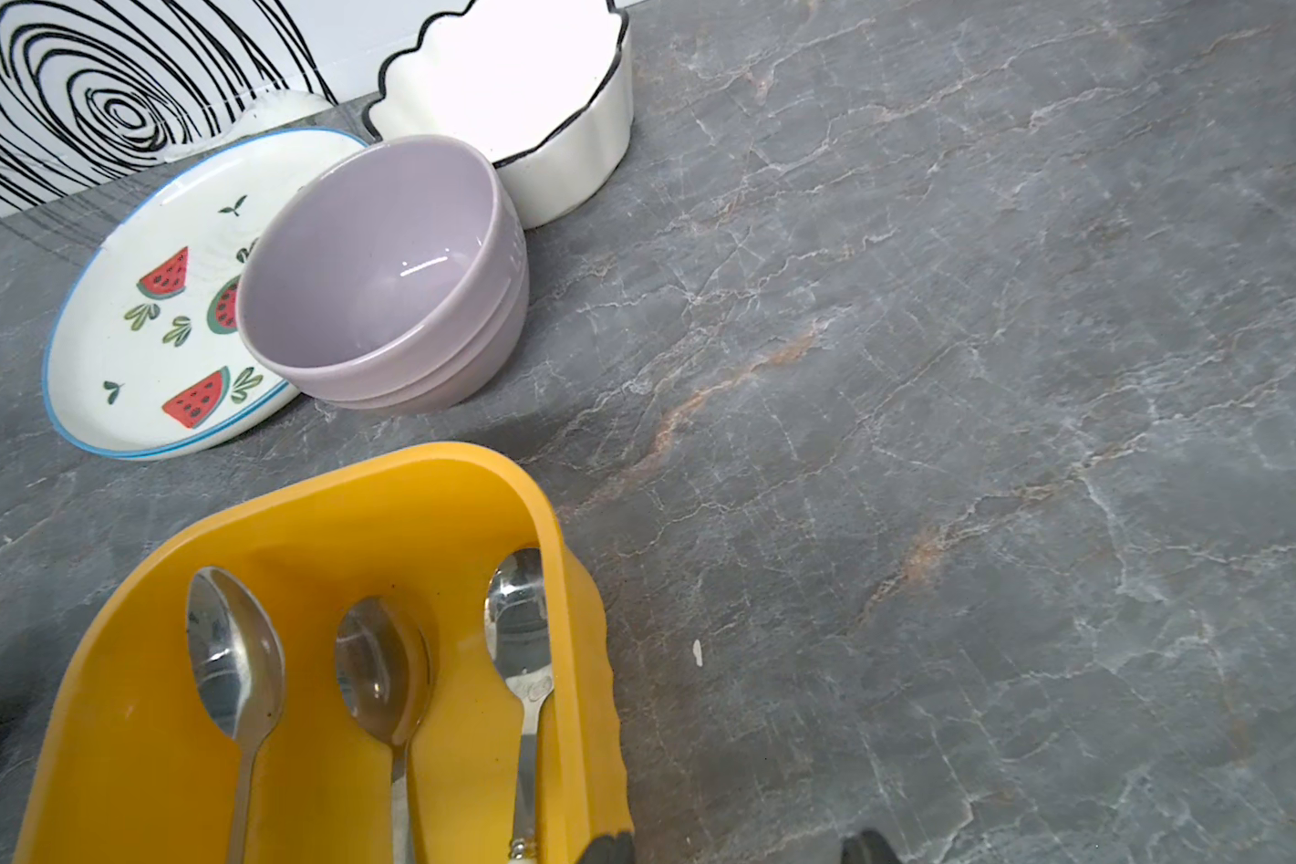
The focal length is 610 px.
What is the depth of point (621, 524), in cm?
24.5
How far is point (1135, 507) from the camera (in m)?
0.207
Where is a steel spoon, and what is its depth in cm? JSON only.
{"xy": [518, 628], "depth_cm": 21.4}
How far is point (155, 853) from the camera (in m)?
0.198
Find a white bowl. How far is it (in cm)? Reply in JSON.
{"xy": [561, 46], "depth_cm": 34.0}
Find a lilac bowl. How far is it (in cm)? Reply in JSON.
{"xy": [384, 267], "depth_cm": 28.1}
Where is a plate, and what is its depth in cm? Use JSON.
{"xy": [153, 381], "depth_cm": 32.5}
